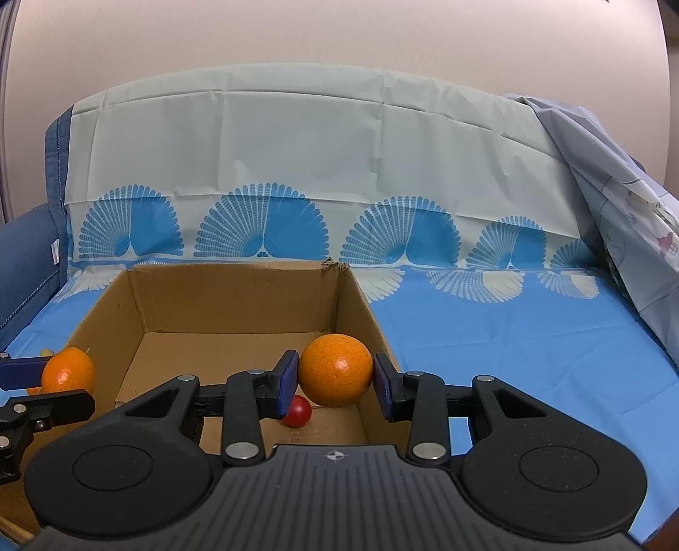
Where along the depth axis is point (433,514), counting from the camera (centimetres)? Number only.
3.9
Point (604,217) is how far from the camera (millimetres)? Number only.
635
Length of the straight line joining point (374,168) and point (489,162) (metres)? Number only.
0.284
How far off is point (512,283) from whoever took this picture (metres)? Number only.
0.639
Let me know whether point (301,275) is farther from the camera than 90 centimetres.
no
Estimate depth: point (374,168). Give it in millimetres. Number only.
620
